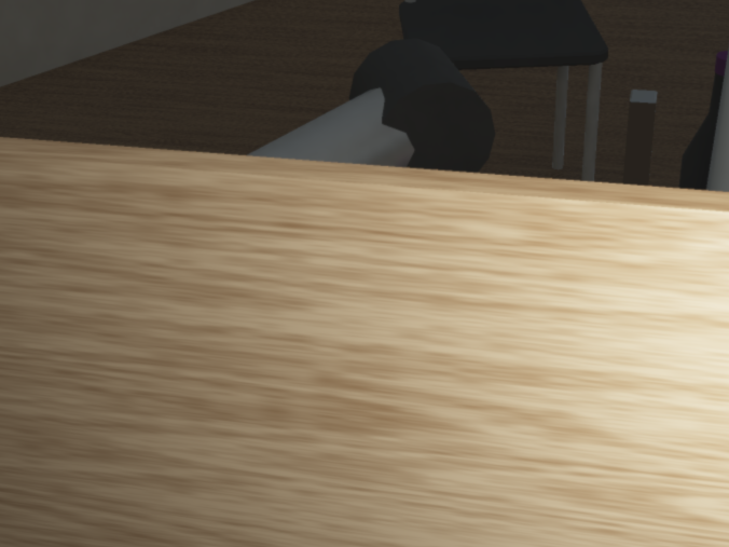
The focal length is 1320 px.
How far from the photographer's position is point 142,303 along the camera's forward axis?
673 millimetres

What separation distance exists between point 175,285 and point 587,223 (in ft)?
0.69

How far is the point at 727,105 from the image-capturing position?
1196mm

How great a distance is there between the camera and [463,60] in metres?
2.86

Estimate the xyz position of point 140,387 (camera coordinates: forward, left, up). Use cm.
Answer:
(70.1, 11.9, -6.1)

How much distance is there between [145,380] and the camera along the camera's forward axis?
69.8 cm

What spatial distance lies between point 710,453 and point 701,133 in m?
0.79

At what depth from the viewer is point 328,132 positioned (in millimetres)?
1116

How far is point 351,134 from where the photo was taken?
1119 millimetres

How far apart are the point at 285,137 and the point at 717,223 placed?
590mm

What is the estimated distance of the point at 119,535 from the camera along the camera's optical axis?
2.492ft

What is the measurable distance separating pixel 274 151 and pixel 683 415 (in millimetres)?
545

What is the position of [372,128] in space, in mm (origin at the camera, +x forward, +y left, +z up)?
(1128, -7, 123)

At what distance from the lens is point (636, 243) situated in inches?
23.37

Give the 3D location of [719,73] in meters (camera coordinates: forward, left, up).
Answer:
(1.341, -0.360, 0.202)

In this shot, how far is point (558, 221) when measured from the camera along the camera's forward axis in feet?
1.96
